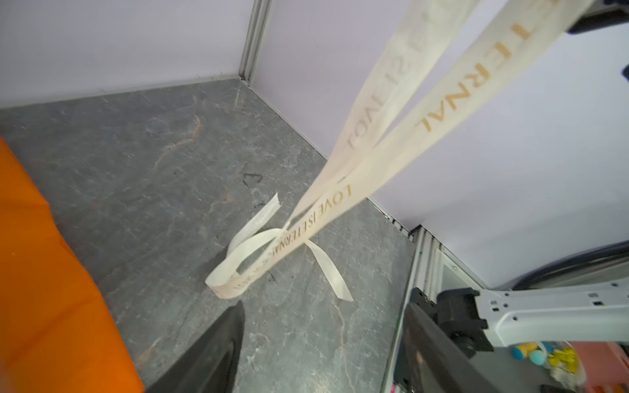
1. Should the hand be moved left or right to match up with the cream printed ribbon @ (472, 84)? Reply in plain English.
From what I can see, right.
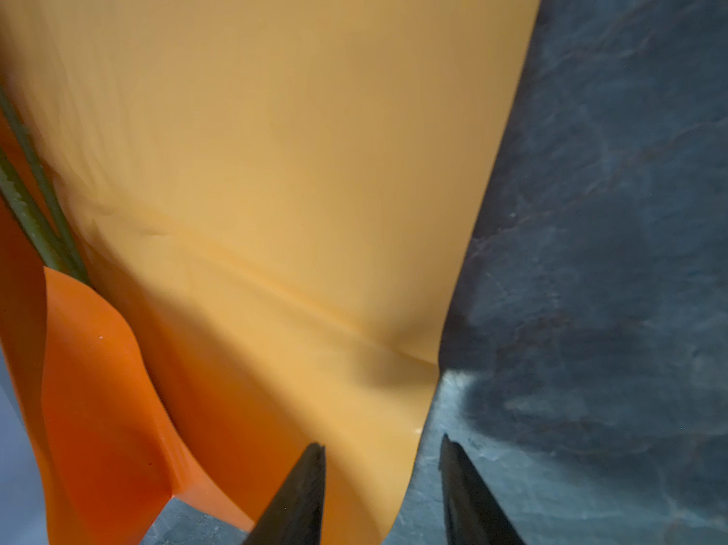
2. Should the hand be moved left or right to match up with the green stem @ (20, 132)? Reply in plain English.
From what I can see, left.
